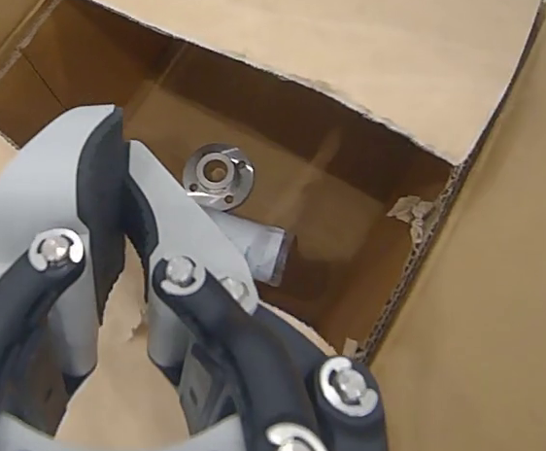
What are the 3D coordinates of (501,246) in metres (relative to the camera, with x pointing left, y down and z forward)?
(-0.084, 0.007, 0.210)

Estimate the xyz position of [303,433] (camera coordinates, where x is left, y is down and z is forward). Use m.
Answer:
(-0.004, 0.028, 0.071)

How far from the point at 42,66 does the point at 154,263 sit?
0.759ft

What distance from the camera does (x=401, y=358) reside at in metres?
0.201

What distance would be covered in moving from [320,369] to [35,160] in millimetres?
70

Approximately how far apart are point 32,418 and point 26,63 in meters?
0.237

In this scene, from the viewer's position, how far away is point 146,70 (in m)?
0.394

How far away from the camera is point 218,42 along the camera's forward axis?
22.6 cm

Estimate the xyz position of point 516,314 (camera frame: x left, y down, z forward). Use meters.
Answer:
(-0.083, 0.030, 0.200)

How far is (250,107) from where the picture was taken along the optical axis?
0.403 meters

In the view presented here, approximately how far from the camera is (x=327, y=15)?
9.24 inches

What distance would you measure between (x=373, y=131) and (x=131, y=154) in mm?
308

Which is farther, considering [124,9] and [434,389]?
[124,9]

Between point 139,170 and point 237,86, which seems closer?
point 139,170

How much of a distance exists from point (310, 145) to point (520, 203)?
0.201 metres

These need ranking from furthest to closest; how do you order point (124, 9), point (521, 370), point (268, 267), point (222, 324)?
point (268, 267), point (124, 9), point (521, 370), point (222, 324)

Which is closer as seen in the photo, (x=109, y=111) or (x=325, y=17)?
(x=109, y=111)

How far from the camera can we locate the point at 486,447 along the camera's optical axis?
7.32 inches

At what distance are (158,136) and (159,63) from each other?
0.242 feet

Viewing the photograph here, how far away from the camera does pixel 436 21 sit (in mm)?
239

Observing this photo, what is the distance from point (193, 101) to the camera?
1.319 feet

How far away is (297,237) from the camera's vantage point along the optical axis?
0.379 m

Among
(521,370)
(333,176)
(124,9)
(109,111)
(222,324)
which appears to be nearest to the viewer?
(222,324)
